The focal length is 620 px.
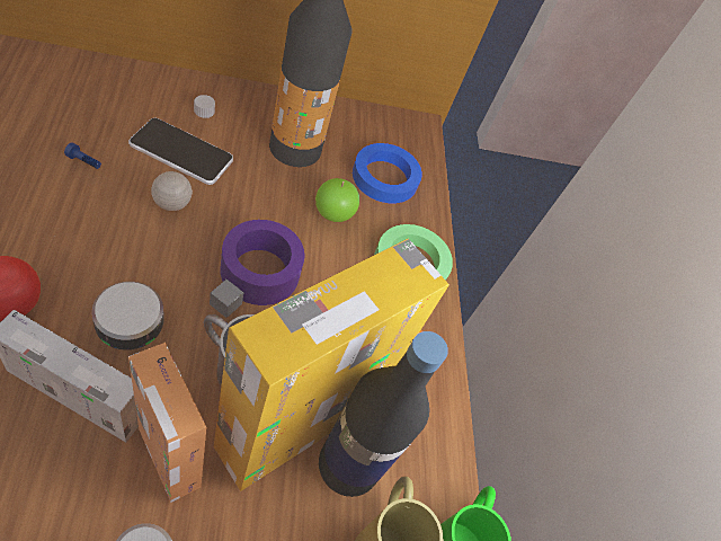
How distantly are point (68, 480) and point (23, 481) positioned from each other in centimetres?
4.6

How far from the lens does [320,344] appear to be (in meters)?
0.504

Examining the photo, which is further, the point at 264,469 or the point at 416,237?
the point at 416,237

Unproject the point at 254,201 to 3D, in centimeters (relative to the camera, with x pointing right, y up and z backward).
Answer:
(-16.4, 10.7, -94.6)

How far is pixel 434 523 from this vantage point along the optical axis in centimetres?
62.5

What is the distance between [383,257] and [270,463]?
0.921 feet

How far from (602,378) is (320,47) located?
0.745 metres

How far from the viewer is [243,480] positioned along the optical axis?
66.6 centimetres

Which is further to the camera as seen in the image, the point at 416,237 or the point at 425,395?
the point at 416,237

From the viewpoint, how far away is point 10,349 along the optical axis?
0.643 metres

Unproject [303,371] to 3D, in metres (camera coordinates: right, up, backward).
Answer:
(-0.046, -0.081, -0.497)

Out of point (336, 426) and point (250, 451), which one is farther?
point (336, 426)

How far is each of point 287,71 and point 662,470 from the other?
2.624ft

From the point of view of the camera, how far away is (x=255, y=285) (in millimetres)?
805

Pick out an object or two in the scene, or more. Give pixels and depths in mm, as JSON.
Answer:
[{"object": "block", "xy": [225, 298], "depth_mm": 801}, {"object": "box", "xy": [317, 356], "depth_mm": 497}, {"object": "mug", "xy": [477, 521], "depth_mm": 709}, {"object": "ball", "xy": [171, 191], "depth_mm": 856}]

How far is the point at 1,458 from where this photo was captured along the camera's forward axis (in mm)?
656

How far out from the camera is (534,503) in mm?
1287

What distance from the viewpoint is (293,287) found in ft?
2.807
